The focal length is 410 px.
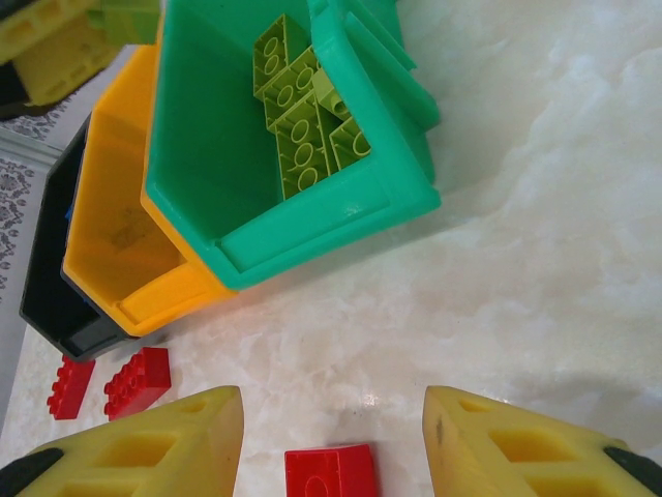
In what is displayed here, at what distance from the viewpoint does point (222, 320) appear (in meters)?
0.270

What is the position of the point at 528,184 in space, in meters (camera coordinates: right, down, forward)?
(0.074, -0.026, 0.152)

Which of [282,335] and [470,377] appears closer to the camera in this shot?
[470,377]

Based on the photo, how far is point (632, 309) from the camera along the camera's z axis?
0.121m

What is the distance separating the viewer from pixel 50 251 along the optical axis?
0.366 m

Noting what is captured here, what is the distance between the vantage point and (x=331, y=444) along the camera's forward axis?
186 mm

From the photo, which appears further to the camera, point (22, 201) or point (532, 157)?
point (22, 201)

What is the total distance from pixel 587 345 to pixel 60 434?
1.684 feet

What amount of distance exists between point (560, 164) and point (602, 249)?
3.5 centimetres

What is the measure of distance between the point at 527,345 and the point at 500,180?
6.4 cm

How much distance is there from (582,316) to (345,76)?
10.8 centimetres

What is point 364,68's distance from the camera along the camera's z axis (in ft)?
0.431

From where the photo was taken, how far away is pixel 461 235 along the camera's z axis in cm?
16.6

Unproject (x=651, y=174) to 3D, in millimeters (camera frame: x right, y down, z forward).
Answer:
(100, -25, 126)

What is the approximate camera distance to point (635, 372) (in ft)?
0.386

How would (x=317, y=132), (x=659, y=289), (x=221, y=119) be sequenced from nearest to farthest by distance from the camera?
(x=659, y=289)
(x=317, y=132)
(x=221, y=119)

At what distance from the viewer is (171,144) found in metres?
0.203

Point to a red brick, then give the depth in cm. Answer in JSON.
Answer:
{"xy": [331, 473], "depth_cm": 15.5}
